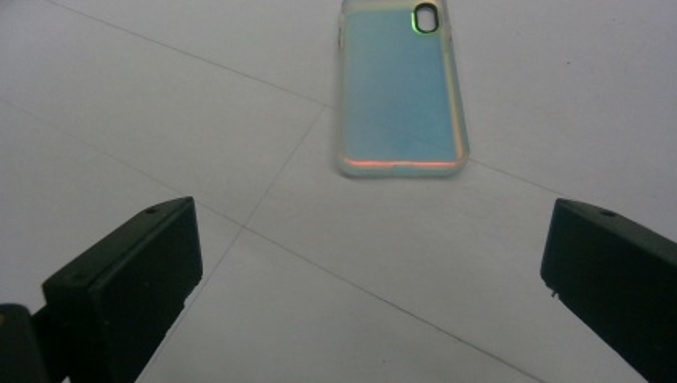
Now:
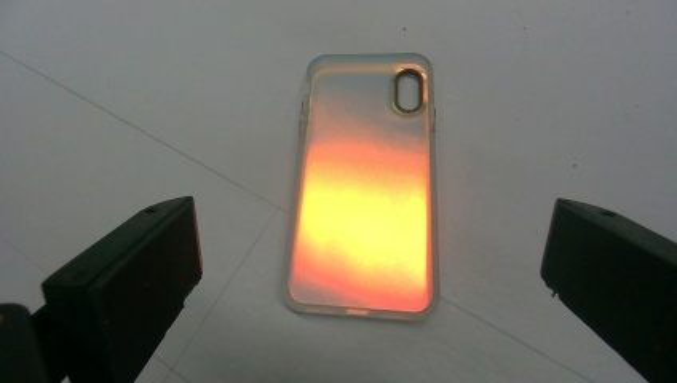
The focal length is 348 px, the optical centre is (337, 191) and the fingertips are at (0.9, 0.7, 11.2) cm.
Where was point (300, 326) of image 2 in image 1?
[352, 187]
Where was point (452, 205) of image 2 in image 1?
[471, 93]
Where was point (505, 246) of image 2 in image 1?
[518, 120]
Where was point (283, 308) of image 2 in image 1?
[336, 175]
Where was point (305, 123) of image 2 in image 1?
[343, 43]
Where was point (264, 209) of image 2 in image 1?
[313, 107]
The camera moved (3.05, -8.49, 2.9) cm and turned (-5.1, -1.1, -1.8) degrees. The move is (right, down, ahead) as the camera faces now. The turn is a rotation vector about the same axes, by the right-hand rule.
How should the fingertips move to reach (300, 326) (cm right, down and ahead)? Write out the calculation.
Match in image 1: (352, 187)
Lens distortion: small
With the camera's turn undone = (352, 187) rotated by (5.1, 1.1, 1.8) degrees = (359, 156)
Parallax in y = 156 - 326 = -170 px
Pixels from centre = 156 - 191 = -35 px
Depth = (focal length * move down - pixels from centre * move ahead) / parallax = (348 * (-8.49) - (-35) * 2.9) / (-170) = (-2954.52 - (-101.5)) / (-170) = -2853.02 / (-170) = 16.8 cm
Right of the camera = (x - centre x) * depth / focal length = (300 - 337) * 16.8 / 348 = -1.8 cm
Down from the camera = (y - centre y) * depth / focal length = (326 - 191) * 16.8 / 348 = 6.5 cm
From the fingertips = (right, down, depth) - fingertips = (-1.8, 6.5, 16.8) - (0.9, 0.7, 11.2) = (-2.7, 5.8, 5.6) cm
Between the fingers? no
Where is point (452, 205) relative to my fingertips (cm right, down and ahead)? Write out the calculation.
Match in image 1: (471, 93)
Lens distortion: small
With the camera's turn undone = (471, 93) rotated by (5.1, 1.1, 1.8) degrees = (486, 62)
Parallax in y = 62 - 205 = -143 px
Pixels from centre = 62 - 191 = -129 px
Depth = (focal length * move down - pixels from centre * move ahead) / parallax = (348 * (-8.49) - (-129) * 2.9) / (-143) = (-2954.52 - (-374.1)) / (-143) = -2580.42 / (-143) = 18.0 cm
Right of the camera = (x - centre x) * depth / focal length = (452 - 337) * 18.0 / 348 = 5.9 cm
Down from the camera = (y - centre y) * depth / focal length = (205 - 191) * 18.0 / 348 = 0.7 cm
From the fingertips = (right, down, depth) - fingertips = (5.9, 0.7, 18.0) - (0.9, 0.7, 11.2) = (5.0, 0.0, 6.8) cm
Between the fingers? no
